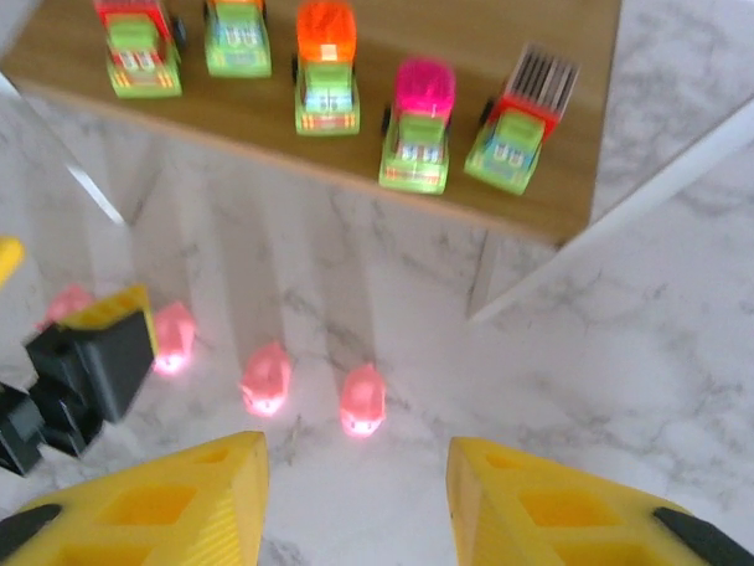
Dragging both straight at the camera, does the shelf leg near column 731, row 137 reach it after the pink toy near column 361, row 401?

no

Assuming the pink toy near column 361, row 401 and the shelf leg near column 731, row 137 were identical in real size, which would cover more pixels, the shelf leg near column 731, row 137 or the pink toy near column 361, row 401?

the shelf leg

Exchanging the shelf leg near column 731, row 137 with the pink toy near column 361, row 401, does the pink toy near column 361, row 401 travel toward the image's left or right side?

right

